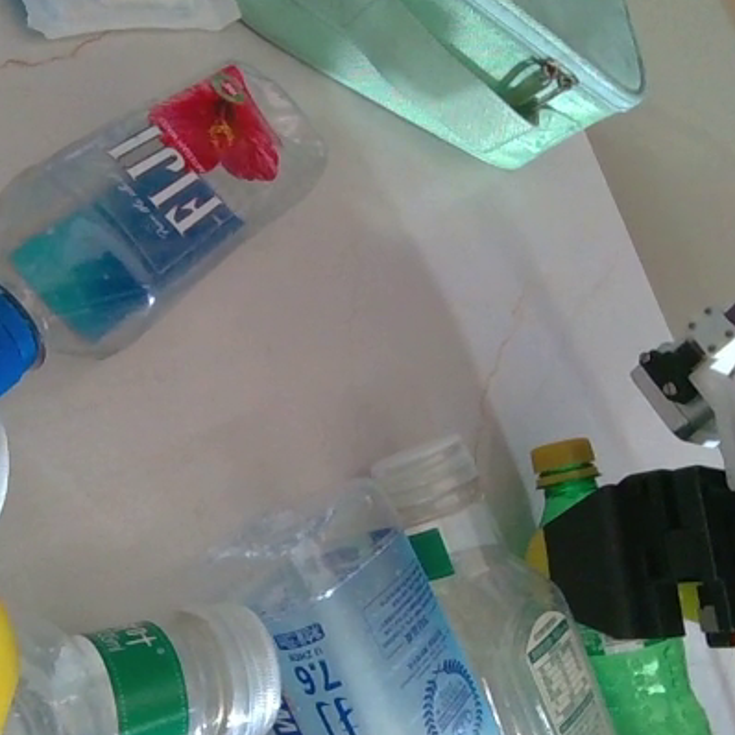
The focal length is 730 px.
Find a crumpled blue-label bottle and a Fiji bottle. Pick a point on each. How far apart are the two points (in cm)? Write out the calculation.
Crumpled blue-label bottle: pixel (372, 656), depth ≈ 21.2 cm
Fiji bottle: pixel (150, 213), depth ≈ 21.0 cm
Offset across the image ≈ 14.4 cm
Depth offset = 21.2 − 21.0 = 0.2 cm
Straight-line distance = √(offset across the image² + depth offset²) = √(14.4² + 0.2²) = 14.4 cm
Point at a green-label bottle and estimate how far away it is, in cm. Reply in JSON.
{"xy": [132, 702], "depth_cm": 17.1}
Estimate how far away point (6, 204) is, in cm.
20.3
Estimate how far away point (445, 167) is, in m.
0.422
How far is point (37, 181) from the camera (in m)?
0.193
